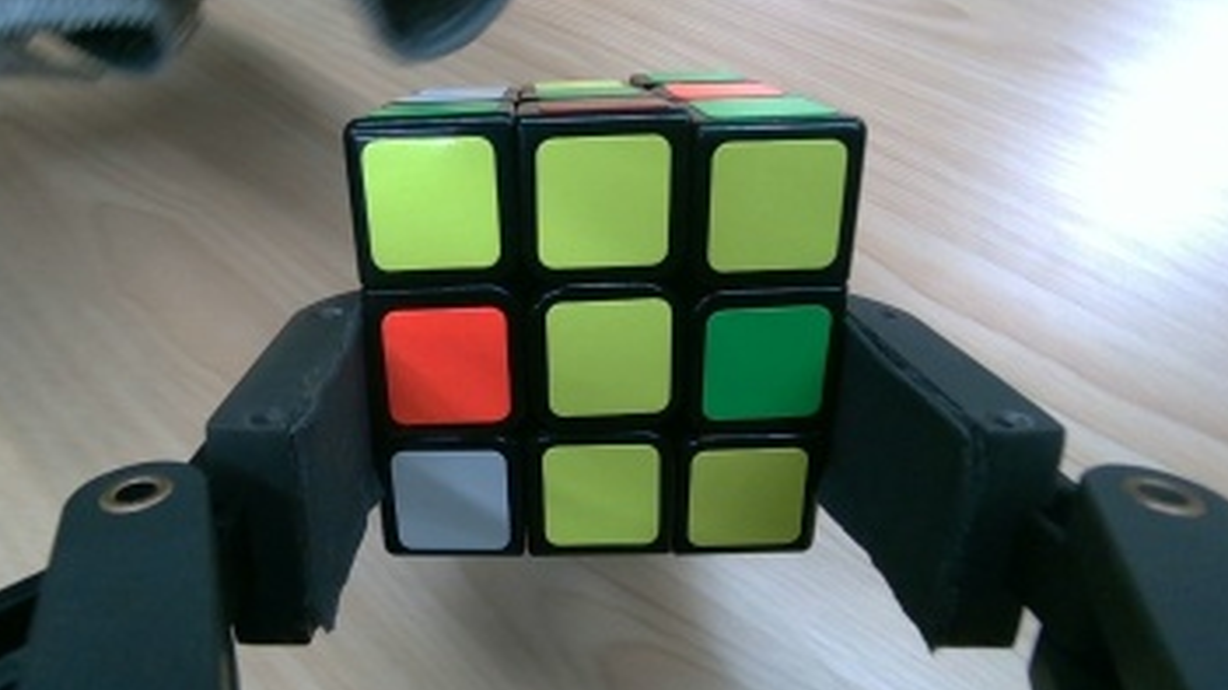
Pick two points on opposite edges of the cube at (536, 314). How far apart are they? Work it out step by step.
Physical span ~ 5.2 cm
Edge pixels: (367, 317), (840, 309)
Apparent span = sqrt((840 - 367)**2 + (317 - 309)**2) = 473 px
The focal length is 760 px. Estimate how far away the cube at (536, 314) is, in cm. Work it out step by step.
Distance = focal length * physical span / apparent span = 760 * 5.2 / 473 = 8.4 cm
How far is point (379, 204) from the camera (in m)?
0.080
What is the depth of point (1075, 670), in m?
0.061
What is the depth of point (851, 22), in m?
0.243
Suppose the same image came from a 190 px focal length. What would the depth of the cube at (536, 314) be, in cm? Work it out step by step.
Distance = focal length * physical span / apparent span = 190 * 5.2 / 473 = 2.1 cm
